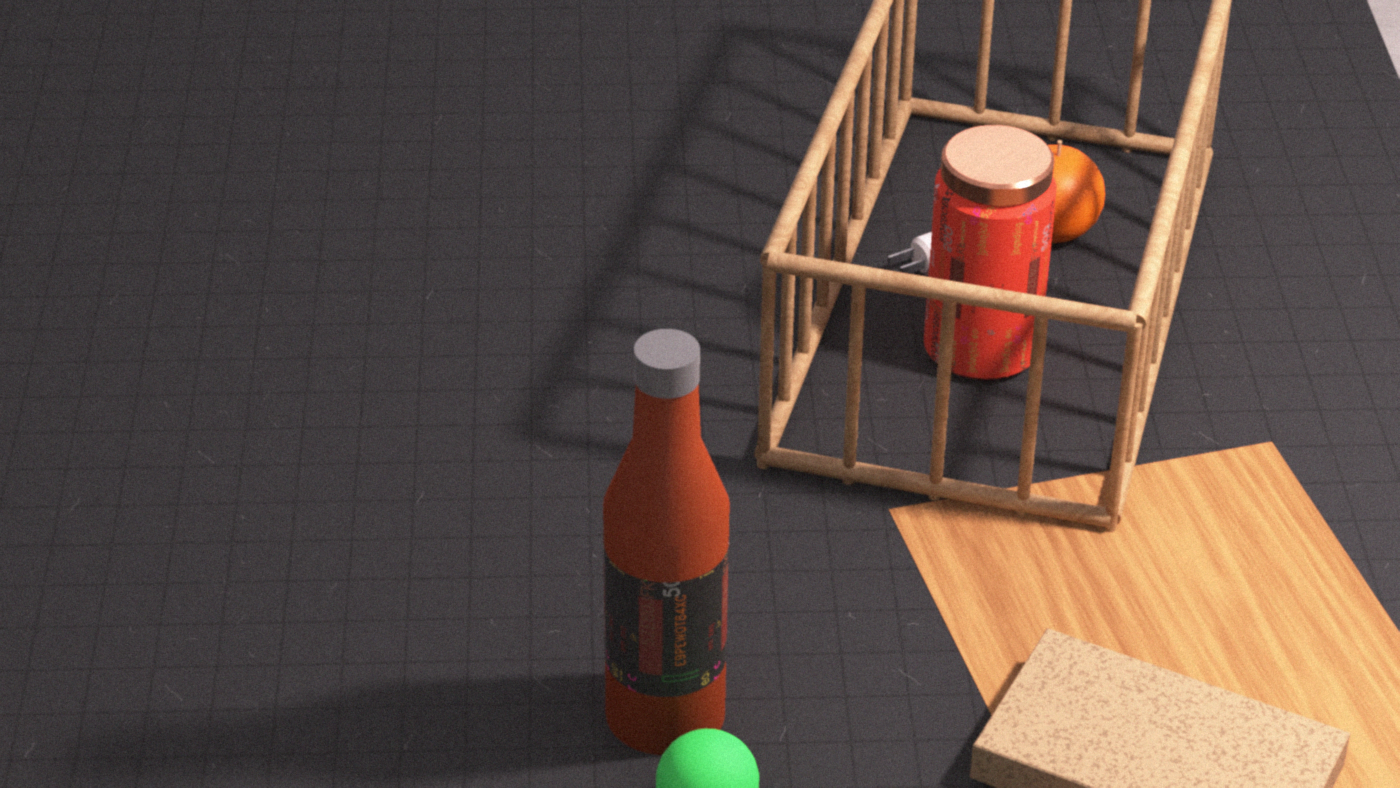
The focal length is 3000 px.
<question>Is the distance from the camera to the spot at 583,474 smaller than the distance from the camera to the bottle seen at 665,559?
A: No
B: Yes</question>
<answer>A: No</answer>
<question>Which of the spot at 337,221 and the box seen at 1143,729 is at the greater distance from the camera?
A: the box seen at 1143,729
B: the spot at 337,221</question>
<answer>B: the spot at 337,221</answer>
<question>Which one is less deep in the scene, the jar seen at 991,243 or the spot at 273,113?
A: the jar seen at 991,243
B: the spot at 273,113</question>
<answer>A: the jar seen at 991,243</answer>
<question>the spot at 616,590 or the spot at 1201,148 nearer to camera
A: the spot at 616,590
B: the spot at 1201,148</question>
<answer>A: the spot at 616,590</answer>
<question>Give me the range from the camera to the spot at 1059,667.
A: 5 ft
B: 3 ft</question>
<answer>A: 5 ft</answer>
<question>How far off is the spot at 952,251 from whoever took this picture?
A: 11 ft
B: 5 ft</question>
<answer>B: 5 ft</answer>
